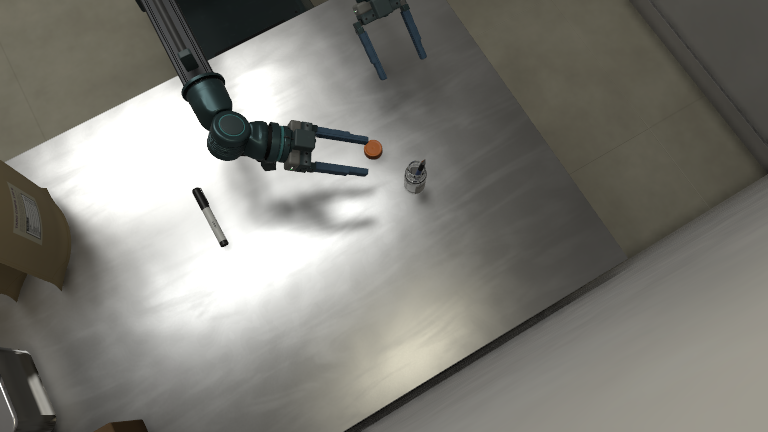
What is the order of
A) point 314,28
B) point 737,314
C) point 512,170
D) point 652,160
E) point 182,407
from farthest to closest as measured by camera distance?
point 652,160, point 314,28, point 512,170, point 182,407, point 737,314

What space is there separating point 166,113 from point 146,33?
1.083 metres

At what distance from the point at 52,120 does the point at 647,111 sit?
2.053 metres

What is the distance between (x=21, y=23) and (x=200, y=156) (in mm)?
1444

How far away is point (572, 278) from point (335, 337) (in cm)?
48.0

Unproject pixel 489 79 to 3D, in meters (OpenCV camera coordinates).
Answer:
(0.229, -0.296, 1.354)

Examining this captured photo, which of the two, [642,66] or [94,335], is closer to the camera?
[94,335]

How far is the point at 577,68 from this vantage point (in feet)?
7.230

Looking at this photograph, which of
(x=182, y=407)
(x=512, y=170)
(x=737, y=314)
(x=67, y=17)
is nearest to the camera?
(x=737, y=314)

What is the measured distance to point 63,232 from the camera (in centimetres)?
123.9

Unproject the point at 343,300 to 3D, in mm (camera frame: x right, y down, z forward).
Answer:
(-79, 165, 1223)

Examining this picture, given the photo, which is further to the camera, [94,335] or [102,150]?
[102,150]

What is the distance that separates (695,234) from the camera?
2.981 feet

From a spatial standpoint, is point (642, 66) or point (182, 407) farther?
point (642, 66)

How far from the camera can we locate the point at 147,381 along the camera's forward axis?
1181mm

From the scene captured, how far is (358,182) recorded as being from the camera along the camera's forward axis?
4.231 ft

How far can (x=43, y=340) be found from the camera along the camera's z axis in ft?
3.944

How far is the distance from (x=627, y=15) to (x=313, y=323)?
1737 mm

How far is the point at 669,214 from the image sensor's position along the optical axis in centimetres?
205.6

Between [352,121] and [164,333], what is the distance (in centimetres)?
57.0

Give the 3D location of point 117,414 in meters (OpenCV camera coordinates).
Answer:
(-0.497, 0.370, 1.165)

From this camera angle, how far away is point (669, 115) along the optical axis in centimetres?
215.4

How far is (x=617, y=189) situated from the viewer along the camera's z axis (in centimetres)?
208.0
